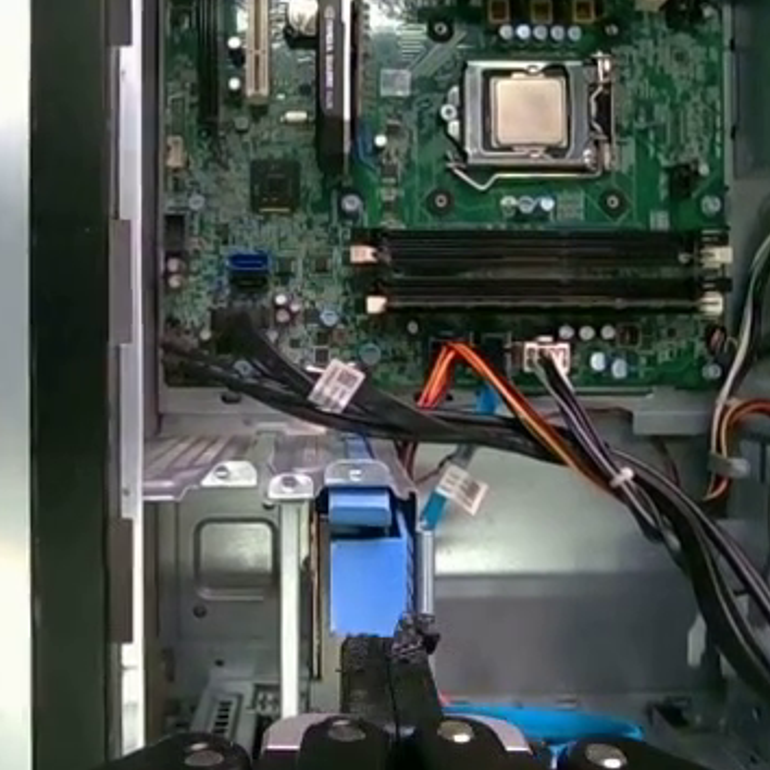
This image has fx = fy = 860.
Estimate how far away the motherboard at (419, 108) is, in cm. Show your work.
Real span ≈ 24.4 cm
Edge pixels: (162, 107), (723, 111)
Span in the image = √((723 - 162)² + (111 - 107)²) = 561 px
Distance = focal length · real span / span in the image = 860 · 24.4 / 561 = 37.4 cm
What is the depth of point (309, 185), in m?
0.370
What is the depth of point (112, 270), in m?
0.216
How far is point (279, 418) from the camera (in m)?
0.375
